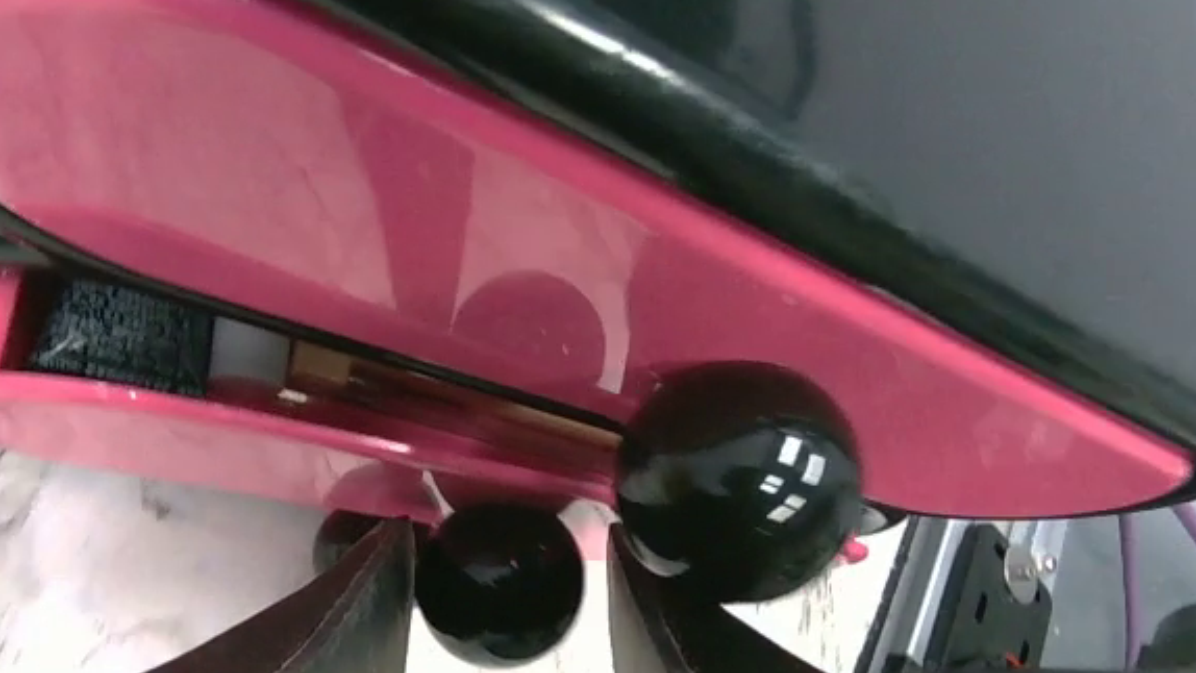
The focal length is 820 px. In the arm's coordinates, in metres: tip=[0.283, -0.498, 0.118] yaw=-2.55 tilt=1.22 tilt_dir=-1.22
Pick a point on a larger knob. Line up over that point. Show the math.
Larger knob: pixel (738, 480)
Where the gripper would land: (509, 540)
Error right in the picture ≈ -0.006 m (measured parallel to the ground, though from here the point appears right of the landing spot)
Error up in the picture ≈ -0.001 m
Picture right, in the arm's axes = (cos(yaw), sin(yaw)) = (cos(-2.55), sin(-2.55)) = (-0.830, -0.558)
Picture up, in the arm's axes = (-sin(yaw), cos(yaw)) = (0.558, -0.830)
Move = error right · picture right + error up · picture up = -0.006 · (-0.830, -0.558) + (-0.001) · (0.558, -0.830) = (0.004, 0.004) m
Goal = tip + move = (0.283, -0.498) + (0.004, 0.004) = (0.287, -0.494) m
Distance to move = √(0.004² + 0.004²) = 0.006 m
Lined up already (within 0.02 m)? 0.006 < 0.02, so yes
